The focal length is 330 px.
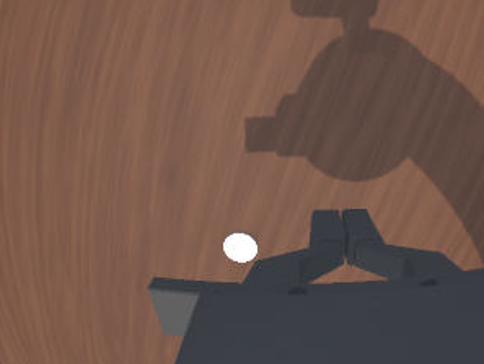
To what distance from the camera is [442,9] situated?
0.143m

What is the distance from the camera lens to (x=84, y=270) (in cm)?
25.0

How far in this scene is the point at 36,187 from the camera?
0.228 metres

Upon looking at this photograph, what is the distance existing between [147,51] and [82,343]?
29.5 centimetres

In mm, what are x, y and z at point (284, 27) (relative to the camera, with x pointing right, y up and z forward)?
(21, 84, 163)

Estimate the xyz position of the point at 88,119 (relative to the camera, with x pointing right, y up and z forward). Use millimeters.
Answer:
(-104, 39, 201)

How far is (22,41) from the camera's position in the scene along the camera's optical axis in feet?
0.618

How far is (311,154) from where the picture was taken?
187mm

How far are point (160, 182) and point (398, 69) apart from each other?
16.1 centimetres

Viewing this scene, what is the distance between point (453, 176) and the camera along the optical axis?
0.585ft

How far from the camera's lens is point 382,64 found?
16.2 centimetres

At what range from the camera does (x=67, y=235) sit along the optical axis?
0.785ft

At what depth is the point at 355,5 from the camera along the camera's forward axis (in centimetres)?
15.2

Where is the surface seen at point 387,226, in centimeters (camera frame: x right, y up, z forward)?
(9.3, -3.0, 19.7)
